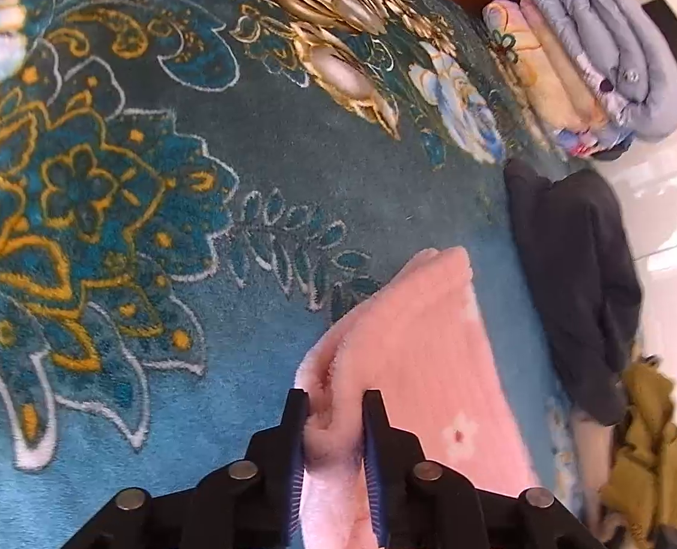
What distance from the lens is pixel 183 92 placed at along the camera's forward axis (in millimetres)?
167

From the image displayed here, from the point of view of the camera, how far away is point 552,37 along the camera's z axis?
579 mm

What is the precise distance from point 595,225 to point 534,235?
2.74 inches

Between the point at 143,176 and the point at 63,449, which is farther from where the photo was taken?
the point at 143,176

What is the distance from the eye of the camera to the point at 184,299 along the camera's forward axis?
0.14 meters

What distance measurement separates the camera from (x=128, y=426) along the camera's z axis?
0.356 ft

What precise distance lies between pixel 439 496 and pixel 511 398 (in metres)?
0.27

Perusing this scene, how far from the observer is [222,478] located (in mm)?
68

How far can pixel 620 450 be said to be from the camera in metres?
0.38

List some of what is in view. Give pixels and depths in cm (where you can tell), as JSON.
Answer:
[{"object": "teal floral blanket", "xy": [113, 179], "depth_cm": 13.0}, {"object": "fluffy pink garment", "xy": [418, 335]}]

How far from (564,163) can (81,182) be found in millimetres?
938

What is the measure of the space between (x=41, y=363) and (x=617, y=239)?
44.5 cm

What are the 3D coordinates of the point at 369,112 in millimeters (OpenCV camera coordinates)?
(25, -128, 273)

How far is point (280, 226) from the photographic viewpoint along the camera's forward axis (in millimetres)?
181

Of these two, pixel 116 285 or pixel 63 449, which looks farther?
pixel 116 285

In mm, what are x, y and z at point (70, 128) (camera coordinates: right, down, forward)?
(-115, -67, 121)

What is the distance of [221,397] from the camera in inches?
5.35

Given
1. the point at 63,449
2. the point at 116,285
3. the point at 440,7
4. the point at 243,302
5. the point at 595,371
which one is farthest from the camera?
the point at 440,7
